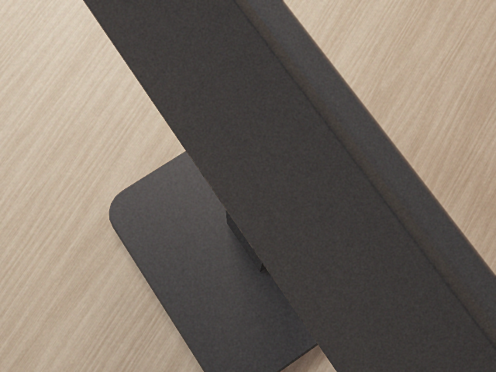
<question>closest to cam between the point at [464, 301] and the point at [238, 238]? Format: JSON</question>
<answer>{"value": "point at [464, 301]"}</answer>
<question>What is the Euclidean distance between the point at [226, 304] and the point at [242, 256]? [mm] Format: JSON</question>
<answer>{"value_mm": 46}</answer>
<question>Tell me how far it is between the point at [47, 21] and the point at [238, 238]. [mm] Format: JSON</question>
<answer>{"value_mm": 305}</answer>
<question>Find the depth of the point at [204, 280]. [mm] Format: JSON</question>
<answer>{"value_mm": 599}</answer>
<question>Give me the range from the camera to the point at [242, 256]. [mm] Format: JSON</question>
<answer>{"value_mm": 605}</answer>
